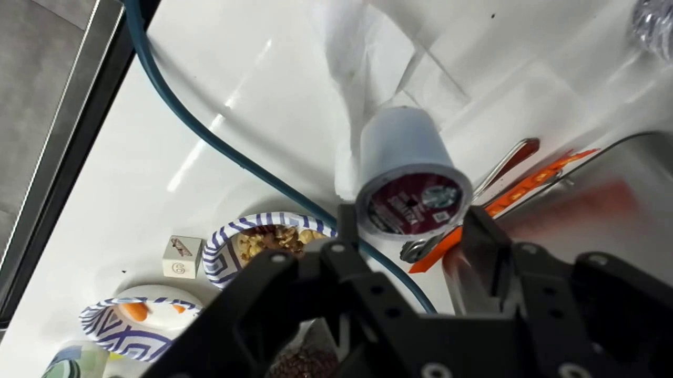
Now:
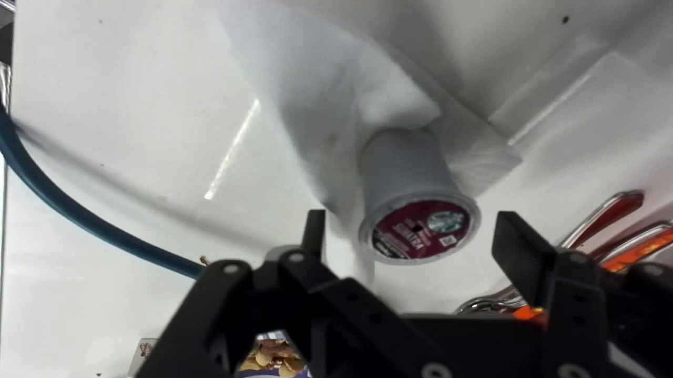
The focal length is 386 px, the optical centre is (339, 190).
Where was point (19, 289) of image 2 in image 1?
[92, 176]
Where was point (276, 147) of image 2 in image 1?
[313, 78]
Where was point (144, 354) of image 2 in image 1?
[174, 246]
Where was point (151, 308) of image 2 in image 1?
[188, 206]
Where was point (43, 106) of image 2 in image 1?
[172, 29]
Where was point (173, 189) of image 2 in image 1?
[236, 102]
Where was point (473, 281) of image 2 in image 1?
hidden
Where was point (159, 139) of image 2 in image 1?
[239, 62]
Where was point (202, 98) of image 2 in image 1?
[274, 37]
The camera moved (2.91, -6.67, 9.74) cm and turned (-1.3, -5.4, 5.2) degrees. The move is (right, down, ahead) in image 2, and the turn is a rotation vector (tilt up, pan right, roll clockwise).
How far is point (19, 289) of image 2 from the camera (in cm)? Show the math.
In image 1: (92, 176)
Lens distortion: small
Without the rotation = (92, 176) rotated by (1.3, 5.4, -5.2) degrees = (140, 188)
Disparity in x = 140 - 19 = 121 px
Pixels from centre = 140 - 339 = -199 px
Depth = (focal length × move right - pixels from centre × move ahead) / disparity = (386 × 2.91 - (-199) × 9.74) / 121 = (1123.26 - (-1938.26)) / 121 = 3061.52 / 121 = 25.3 cm
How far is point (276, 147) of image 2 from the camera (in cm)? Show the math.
In image 1: (313, 78)
Lens distortion: small
Without the rotation = (313, 78) rotated by (1.3, 5.4, -5.2) degrees = (339, 70)
Disparity in y = 70 - 147 = -77 px
Pixels from centre = 70 - 190 = -120 px
Depth = (focal length × move down - pixels from centre × move ahead) / disparity = (386 × (-6.67) - (-120) × 9.74) / (-77) = (-2574.62 - (-1168.8)) / (-77) = -1405.82 / (-77) = 18.3 cm
